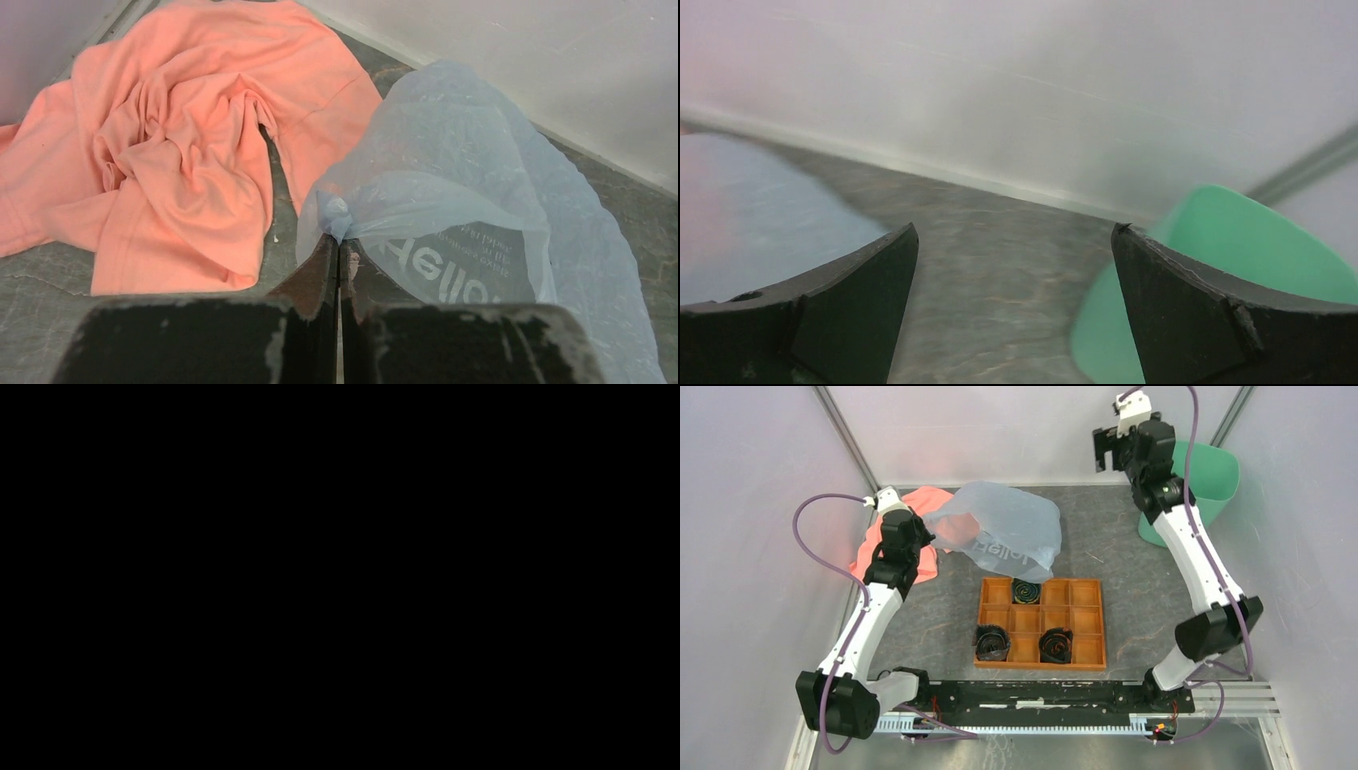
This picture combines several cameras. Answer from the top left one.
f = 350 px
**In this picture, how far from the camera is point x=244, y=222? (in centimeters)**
Depth: 35.3 cm.

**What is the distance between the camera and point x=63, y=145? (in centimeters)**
It's about 34.5 cm away.

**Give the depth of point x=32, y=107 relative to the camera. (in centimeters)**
Roughly 36.2 cm from the viewpoint.

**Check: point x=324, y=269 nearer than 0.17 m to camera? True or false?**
true

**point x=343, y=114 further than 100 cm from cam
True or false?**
false

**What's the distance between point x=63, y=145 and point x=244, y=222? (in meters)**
Around 0.199 m, point to point.

